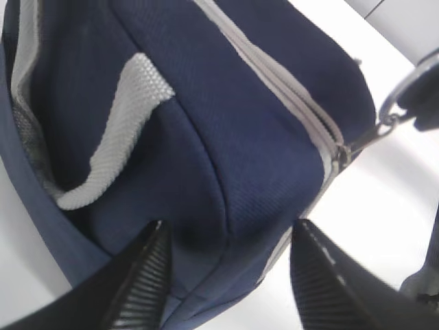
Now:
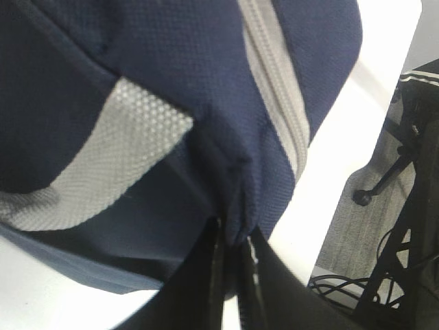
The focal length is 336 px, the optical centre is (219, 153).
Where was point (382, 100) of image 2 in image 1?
[429, 202]
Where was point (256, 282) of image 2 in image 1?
on the gripper
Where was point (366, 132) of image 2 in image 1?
[416, 235]
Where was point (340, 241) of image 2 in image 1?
out of view
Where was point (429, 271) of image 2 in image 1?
out of view
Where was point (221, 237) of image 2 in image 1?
on the gripper
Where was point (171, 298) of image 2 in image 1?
on the gripper
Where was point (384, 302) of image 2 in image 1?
out of view
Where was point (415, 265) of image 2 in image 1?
out of view
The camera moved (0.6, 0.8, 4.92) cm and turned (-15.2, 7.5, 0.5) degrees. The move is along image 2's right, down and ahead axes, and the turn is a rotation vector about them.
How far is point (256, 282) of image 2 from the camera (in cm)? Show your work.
In image 1: it moves with the camera, so can't triangulate
Estimated depth ≈ 7.8 cm
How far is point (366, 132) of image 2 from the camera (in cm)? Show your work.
In image 1: (416, 235)
Lens distortion: small
Corrected for the turn = (416, 235) rotated by (15.2, -7.5, -0.5) degrees = (357, 141)
Shift in x = 357 - 366 = -9 px, too small to triangulate
Estimated depth ≈ 45.5 cm
